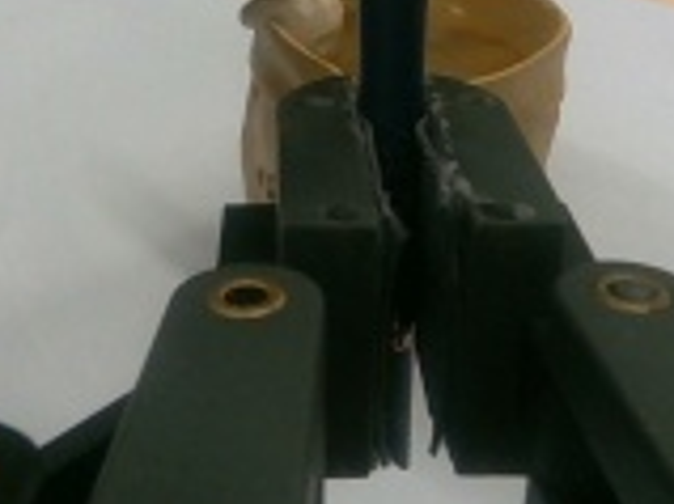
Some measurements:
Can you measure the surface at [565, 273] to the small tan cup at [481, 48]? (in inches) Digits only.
6.8
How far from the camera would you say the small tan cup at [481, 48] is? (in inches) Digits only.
9.5
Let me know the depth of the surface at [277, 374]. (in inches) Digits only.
2.6
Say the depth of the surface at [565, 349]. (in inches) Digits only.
2.9
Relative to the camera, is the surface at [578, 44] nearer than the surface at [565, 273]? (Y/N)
N.
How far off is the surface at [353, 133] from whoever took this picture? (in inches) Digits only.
3.8
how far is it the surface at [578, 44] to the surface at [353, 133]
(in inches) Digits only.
11.5
